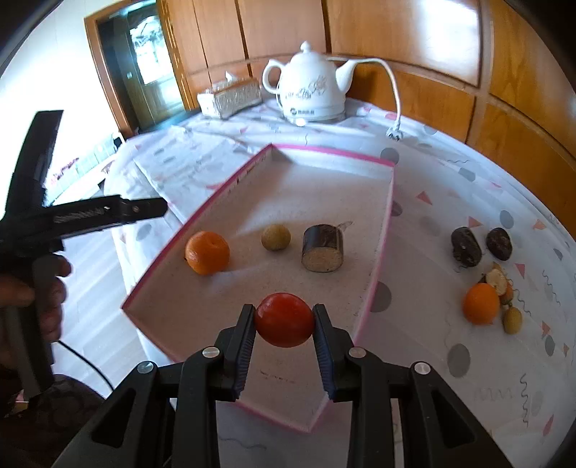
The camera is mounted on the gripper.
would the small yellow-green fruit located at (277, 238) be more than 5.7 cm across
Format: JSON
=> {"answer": false}
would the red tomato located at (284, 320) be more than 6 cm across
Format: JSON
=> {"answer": false}
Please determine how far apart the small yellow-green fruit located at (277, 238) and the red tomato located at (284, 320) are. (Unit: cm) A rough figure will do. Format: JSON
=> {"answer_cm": 11}
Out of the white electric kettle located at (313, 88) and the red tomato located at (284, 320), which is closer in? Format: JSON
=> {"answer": "red tomato"}
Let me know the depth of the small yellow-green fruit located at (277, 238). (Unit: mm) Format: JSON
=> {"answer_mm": 199}
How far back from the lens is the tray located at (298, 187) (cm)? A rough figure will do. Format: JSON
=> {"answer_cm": 27}
